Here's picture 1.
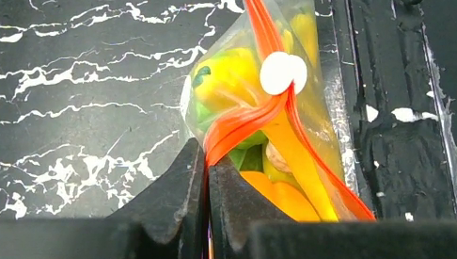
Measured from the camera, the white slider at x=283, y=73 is 6 inches away.
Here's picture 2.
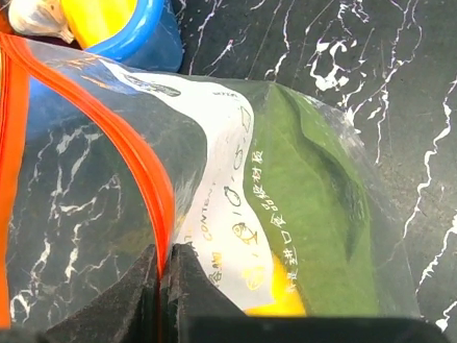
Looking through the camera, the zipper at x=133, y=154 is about 5 inches away.
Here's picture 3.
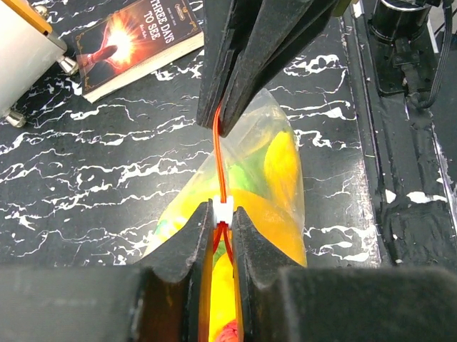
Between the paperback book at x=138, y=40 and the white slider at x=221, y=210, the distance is 17 inches.
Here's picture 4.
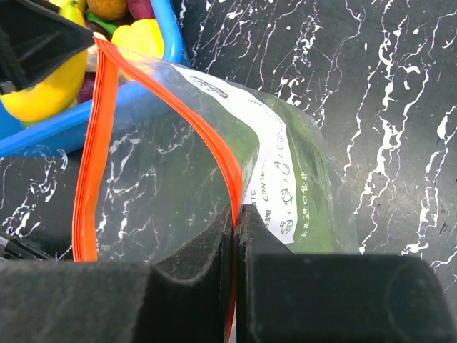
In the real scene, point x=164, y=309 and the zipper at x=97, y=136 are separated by 6 inches, point to point.
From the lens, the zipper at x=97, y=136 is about 7 inches away.
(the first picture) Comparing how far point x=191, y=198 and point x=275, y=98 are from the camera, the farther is point x=275, y=98.
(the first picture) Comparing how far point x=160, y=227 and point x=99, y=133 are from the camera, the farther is point x=99, y=133.
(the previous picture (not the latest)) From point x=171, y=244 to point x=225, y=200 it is 2 inches.
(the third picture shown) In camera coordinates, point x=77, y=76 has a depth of 20 inches.
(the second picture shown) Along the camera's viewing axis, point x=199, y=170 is 6 inches out.
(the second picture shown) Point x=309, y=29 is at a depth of 15 inches.
